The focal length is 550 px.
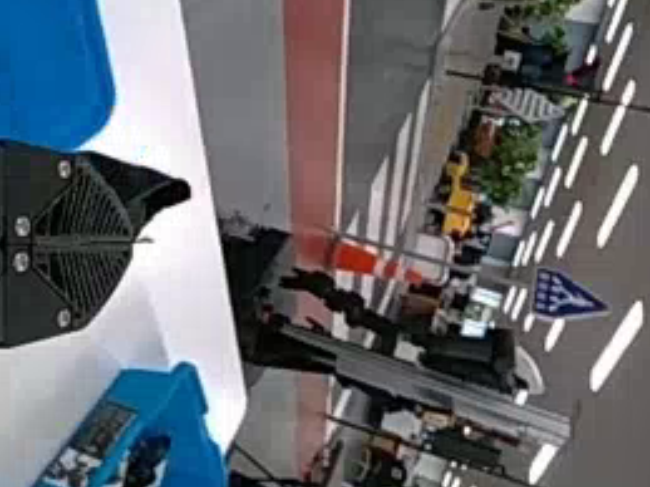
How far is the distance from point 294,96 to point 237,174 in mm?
678

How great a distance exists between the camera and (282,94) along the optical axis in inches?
107.10

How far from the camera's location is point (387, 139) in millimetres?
5291

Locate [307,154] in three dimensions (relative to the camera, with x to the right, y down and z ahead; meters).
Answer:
(-0.110, -0.543, 3.306)

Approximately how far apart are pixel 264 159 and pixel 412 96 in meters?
3.722

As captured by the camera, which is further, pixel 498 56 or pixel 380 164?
pixel 498 56

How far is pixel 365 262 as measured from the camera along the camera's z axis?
172.41 inches

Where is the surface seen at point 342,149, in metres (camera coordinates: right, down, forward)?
(0.125, -0.693, 4.003)

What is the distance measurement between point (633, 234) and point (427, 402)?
517.2cm

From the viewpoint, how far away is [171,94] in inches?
21.06

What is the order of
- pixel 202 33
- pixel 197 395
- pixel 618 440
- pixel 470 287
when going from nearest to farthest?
pixel 197 395, pixel 202 33, pixel 618 440, pixel 470 287

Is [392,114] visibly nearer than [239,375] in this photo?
No

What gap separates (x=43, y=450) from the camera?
1.592 ft

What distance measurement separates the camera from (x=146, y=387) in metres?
0.538

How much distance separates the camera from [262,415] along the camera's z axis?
3.820 meters

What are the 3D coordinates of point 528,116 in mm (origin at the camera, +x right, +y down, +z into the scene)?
(4117, -2583, 11188)

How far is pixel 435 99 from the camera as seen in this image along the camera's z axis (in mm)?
7390

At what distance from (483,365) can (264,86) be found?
153.9 cm

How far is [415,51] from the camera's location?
5500mm

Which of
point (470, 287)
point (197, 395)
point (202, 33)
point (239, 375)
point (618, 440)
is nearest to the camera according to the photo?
point (197, 395)

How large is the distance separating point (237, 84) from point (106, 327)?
6.211ft

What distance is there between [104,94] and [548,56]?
12001 mm

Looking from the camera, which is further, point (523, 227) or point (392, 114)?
point (523, 227)
